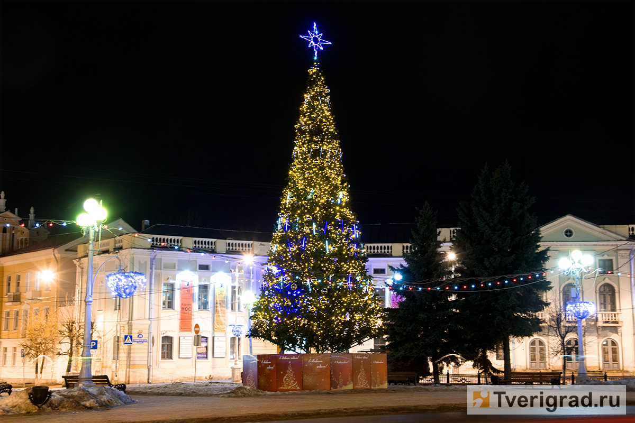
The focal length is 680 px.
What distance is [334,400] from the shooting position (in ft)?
73.4

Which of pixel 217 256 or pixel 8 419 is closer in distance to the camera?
pixel 8 419

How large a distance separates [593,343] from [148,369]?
99.6 ft

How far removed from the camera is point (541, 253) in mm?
37594

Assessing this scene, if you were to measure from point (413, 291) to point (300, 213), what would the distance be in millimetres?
8922

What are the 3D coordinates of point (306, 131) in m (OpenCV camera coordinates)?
(-0.50, -3.70, 31.48)

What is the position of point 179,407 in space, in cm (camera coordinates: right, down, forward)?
(-420, 597, 2080)

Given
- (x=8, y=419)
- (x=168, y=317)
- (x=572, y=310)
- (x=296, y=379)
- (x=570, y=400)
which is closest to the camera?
(x=8, y=419)

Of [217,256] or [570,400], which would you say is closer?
[570,400]

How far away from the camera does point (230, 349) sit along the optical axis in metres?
47.2

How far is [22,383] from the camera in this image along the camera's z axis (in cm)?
5012

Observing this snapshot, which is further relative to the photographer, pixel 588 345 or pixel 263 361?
pixel 588 345

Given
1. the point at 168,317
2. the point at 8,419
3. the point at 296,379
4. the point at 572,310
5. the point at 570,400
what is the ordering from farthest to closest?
the point at 168,317, the point at 572,310, the point at 296,379, the point at 570,400, the point at 8,419

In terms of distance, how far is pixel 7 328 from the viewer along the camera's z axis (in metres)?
55.3

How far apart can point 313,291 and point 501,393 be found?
948 centimetres

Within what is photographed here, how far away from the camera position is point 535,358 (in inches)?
1935

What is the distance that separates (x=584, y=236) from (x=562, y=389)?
25.4 m

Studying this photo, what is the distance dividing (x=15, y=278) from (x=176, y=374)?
20154mm

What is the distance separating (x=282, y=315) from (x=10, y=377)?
33797 millimetres

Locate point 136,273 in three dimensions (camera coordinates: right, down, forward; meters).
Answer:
(-9.02, 3.09, 33.97)

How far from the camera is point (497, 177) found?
37.7m

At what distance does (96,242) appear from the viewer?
4959 cm

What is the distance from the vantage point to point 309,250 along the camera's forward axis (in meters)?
30.2
